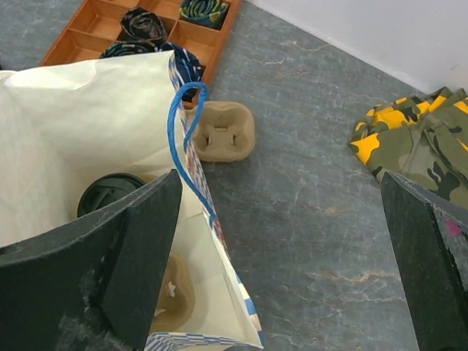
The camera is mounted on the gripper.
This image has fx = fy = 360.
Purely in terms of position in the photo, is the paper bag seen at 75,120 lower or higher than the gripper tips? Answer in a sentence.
The paper bag seen at 75,120 is higher in the photo.
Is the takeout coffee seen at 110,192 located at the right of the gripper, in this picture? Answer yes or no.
no
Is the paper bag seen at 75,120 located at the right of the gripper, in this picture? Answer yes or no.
no
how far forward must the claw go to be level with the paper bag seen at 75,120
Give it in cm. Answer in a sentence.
The forward offset of the paper bag seen at 75,120 from the gripper's fingertips along the gripper's pointing direction is 18.1cm.
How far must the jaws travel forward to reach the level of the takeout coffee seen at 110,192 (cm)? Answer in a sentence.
The axial distance from the jaws to the takeout coffee seen at 110,192 is 13.9cm.
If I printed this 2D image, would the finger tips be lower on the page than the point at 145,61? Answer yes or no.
Yes.
